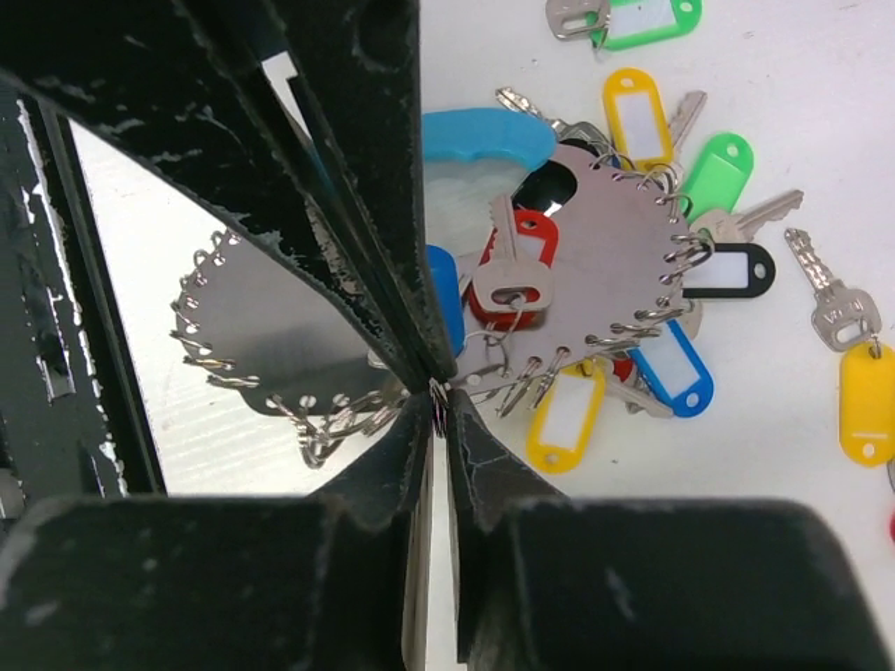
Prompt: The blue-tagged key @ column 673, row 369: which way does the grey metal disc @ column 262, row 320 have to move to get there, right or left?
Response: right

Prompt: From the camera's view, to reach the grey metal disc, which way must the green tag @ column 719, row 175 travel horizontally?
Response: left

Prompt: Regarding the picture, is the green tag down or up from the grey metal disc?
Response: up

